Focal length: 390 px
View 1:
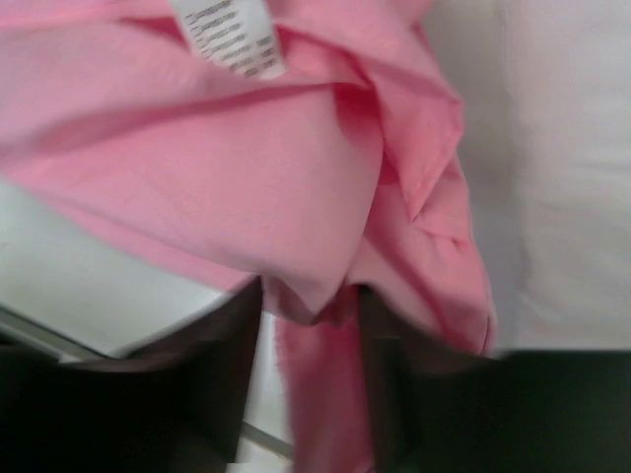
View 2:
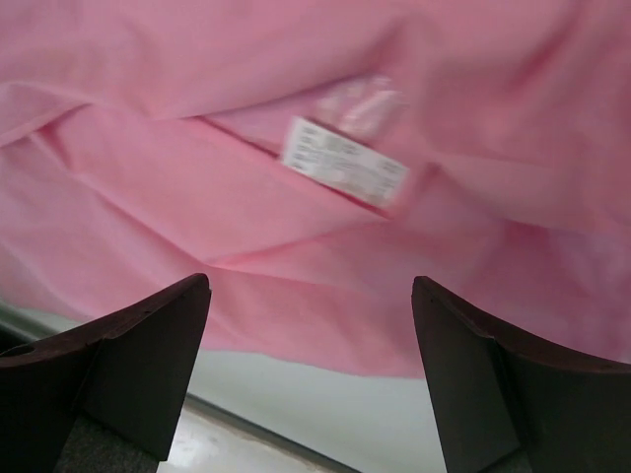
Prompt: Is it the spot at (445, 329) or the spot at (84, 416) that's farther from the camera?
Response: spot at (445, 329)

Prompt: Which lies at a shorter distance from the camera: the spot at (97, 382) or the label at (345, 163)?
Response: spot at (97, 382)

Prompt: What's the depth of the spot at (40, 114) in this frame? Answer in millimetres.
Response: 267

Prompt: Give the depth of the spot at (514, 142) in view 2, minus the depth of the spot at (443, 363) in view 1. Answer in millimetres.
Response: 134

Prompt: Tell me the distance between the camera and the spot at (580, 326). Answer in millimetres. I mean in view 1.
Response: 305

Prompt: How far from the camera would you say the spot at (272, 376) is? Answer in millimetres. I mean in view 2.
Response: 317

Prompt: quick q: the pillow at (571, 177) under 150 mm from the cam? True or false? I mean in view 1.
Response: false

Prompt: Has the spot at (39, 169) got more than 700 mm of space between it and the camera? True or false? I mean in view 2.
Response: false

